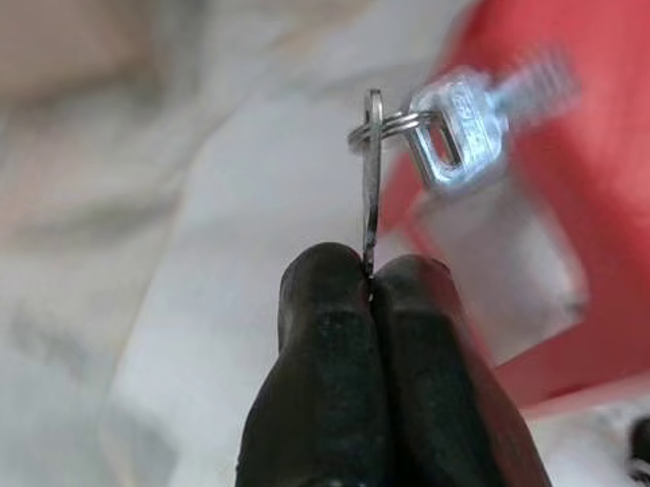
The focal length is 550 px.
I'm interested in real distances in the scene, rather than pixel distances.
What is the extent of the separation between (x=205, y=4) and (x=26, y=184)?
1.250ft

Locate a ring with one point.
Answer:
(400, 123)

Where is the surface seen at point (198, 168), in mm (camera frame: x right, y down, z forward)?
(-179, -106, 781)

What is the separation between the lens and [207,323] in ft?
2.332

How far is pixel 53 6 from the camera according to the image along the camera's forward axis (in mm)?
613

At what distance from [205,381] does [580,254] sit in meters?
0.517

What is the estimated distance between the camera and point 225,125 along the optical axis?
79.6 cm

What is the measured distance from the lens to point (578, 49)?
0.299 meters

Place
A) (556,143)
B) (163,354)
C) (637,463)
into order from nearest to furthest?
(556,143), (637,463), (163,354)

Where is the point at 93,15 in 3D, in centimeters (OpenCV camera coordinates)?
(-27.2, -26.9, 64.9)

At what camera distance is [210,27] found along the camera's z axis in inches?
32.96

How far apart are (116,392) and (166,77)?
457 millimetres

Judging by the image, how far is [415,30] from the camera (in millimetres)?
818

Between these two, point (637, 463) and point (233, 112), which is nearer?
point (637, 463)

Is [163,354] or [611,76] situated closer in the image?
[611,76]

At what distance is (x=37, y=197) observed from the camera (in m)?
0.790

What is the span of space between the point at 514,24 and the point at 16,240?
0.726 metres

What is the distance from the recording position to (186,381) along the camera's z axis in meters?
0.692
